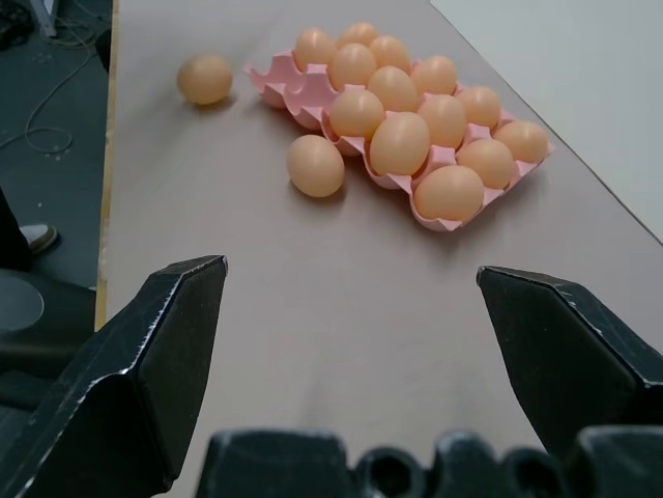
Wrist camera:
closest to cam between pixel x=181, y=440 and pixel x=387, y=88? pixel x=181, y=440
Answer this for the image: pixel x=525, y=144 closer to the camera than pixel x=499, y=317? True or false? false
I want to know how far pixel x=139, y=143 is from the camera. 31.6 cm
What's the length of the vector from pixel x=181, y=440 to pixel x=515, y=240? 26.4 cm
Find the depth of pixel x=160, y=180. 29.3 cm
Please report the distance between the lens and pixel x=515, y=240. 28.1 cm
